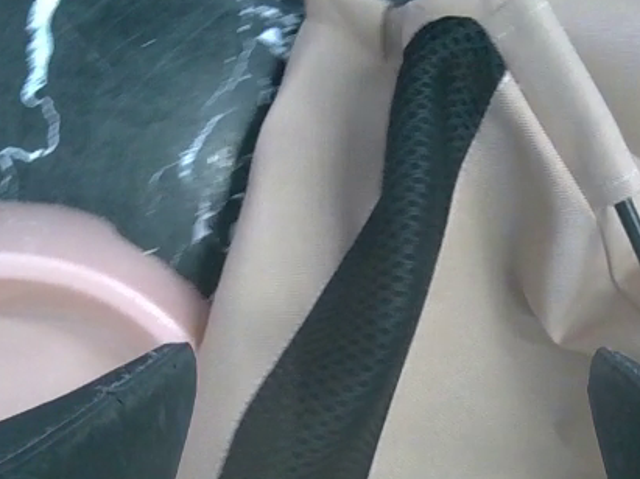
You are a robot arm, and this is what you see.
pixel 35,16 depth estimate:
25.9 cm
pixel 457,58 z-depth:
20.6 cm
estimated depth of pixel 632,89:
24.2 cm
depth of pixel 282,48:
27.8 cm
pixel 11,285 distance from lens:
22.3 cm
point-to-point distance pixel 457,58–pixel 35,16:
15.4 cm
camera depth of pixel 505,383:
26.8 cm
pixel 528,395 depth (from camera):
26.9 cm
